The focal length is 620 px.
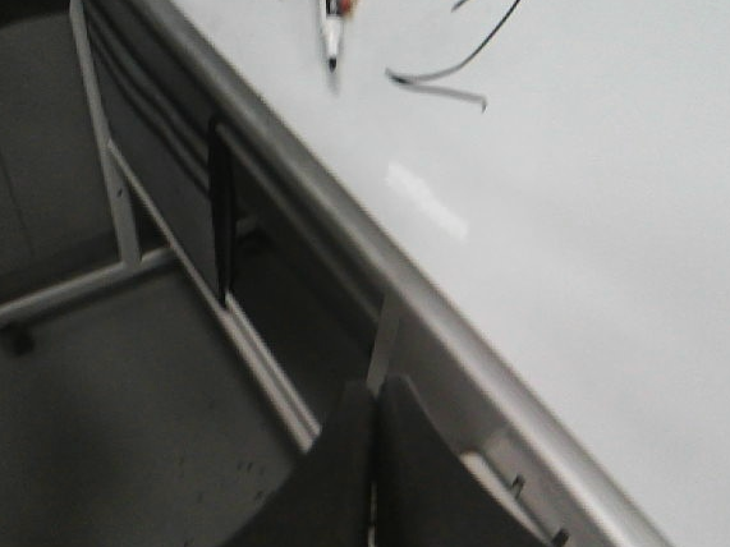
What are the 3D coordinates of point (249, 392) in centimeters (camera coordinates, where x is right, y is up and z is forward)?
(-23.4, -24.3, 129.5)

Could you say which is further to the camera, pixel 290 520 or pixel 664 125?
pixel 664 125

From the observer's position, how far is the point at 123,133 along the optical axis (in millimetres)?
958

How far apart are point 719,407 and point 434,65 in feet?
0.784

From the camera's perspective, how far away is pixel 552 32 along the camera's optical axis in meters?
0.339

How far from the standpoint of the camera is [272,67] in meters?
0.449

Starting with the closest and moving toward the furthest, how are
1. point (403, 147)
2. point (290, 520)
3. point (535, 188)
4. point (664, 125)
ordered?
point (290, 520) → point (664, 125) → point (535, 188) → point (403, 147)

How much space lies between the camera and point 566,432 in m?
0.297

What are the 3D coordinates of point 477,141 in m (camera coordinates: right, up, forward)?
(0.064, 0.075, 0.350)

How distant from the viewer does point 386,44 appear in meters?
0.398

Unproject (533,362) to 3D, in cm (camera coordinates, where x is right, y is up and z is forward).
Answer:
(8.4, -4.4, 31.0)

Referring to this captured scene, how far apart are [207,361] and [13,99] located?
0.606 metres

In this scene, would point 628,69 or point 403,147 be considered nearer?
point 628,69

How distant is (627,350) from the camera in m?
0.288

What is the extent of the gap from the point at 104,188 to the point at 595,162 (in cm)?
114.0

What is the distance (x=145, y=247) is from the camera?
139.8cm

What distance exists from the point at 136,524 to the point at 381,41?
993 millimetres

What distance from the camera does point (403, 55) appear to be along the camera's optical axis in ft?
1.277

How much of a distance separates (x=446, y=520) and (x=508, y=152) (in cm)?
29.2

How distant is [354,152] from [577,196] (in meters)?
0.145

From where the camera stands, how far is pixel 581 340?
30.0 cm

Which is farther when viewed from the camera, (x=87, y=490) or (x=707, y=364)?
(x=87, y=490)

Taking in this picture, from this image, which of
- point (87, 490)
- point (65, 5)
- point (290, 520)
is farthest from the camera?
point (87, 490)
